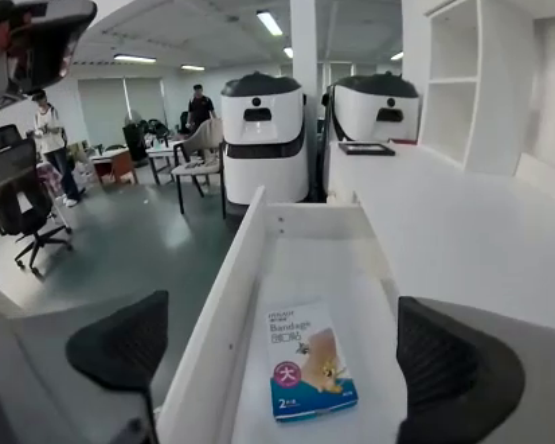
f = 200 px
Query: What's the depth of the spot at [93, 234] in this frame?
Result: 158.0 centimeters
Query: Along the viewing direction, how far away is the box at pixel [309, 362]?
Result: 20.9 centimeters
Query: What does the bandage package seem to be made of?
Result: It seems to be made of thin cardboard.
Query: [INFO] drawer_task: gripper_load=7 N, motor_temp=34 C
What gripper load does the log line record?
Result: 7 N
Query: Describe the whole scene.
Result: An open white drawer beside a white countertop holds a small bandage package, with dark gripper fingers at either side of the view. Behind it stand two white and black machines, and the room beyond has chairs, desks and a couple of people under ceiling lights.
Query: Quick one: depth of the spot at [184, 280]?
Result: 119.3 centimeters
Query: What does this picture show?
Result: It shows an open white drawer with a pack of bandages inside, seen between two dark gripper fingers in an office-like room.
